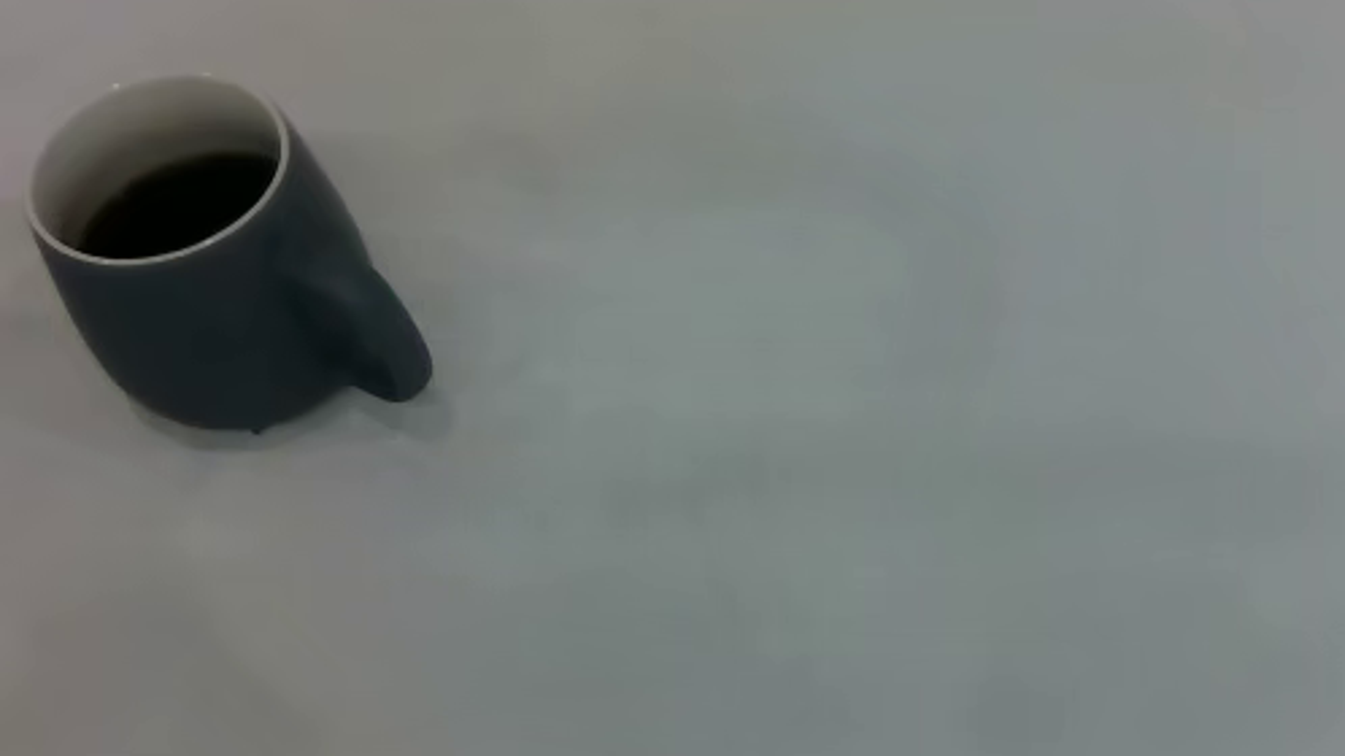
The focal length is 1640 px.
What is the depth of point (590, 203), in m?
0.617
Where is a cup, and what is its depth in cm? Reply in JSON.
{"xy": [203, 263], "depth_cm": 49.4}
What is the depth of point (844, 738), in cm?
51.2
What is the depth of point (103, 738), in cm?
51.1
